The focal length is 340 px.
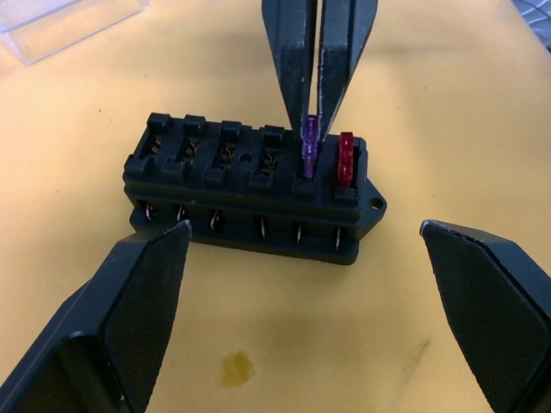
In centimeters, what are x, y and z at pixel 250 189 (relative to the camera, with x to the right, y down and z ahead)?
(-0.7, -0.4, 12.1)

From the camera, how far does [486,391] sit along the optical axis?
70mm

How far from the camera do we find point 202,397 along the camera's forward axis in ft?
0.359

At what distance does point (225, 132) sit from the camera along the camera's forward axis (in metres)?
0.134

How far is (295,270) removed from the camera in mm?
133

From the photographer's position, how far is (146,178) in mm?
126

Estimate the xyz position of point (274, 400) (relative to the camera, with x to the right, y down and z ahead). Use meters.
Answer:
(0.002, 0.065, 0.109)

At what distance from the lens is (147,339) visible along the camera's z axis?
6.9cm

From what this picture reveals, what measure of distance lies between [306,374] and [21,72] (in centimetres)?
22.5

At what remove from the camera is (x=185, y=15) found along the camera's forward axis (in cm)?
23.2

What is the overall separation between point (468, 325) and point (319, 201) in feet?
0.190

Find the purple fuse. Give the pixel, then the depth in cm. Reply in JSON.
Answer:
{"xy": [309, 142], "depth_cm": 11.3}

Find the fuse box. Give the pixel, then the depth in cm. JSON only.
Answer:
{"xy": [250, 194], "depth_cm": 12.1}

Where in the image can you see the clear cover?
[59, 26]

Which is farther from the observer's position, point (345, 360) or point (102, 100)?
point (102, 100)

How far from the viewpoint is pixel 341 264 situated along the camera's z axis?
13.4 cm

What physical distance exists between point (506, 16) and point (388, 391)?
25.2 cm

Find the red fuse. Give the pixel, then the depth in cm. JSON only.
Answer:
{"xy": [347, 157], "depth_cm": 11.7}

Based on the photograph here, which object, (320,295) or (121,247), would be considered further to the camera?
(320,295)

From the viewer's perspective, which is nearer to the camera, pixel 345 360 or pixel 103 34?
pixel 345 360

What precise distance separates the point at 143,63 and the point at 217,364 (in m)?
0.174
